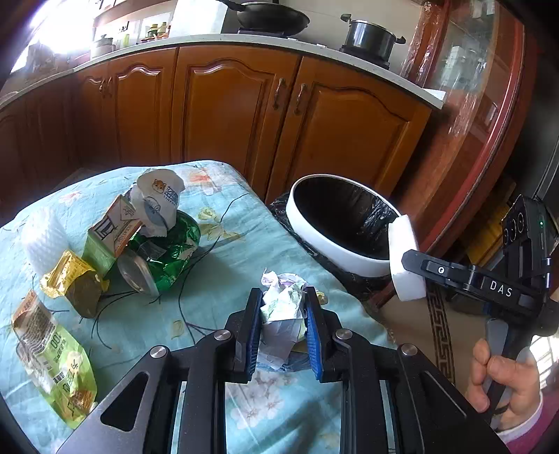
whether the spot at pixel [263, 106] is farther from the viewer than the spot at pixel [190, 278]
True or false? true
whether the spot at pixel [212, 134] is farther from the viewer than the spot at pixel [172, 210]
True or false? true
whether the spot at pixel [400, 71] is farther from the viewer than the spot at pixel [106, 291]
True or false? true
